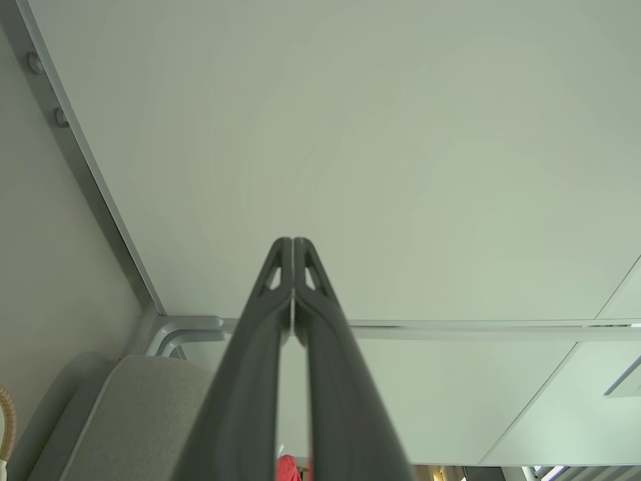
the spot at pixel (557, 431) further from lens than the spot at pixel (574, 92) yes
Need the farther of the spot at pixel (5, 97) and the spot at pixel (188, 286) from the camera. the spot at pixel (188, 286)
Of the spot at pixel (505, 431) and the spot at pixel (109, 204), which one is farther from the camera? the spot at pixel (505, 431)
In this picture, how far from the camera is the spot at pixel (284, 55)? 474 mm
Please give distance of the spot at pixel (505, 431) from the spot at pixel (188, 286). 1190 mm
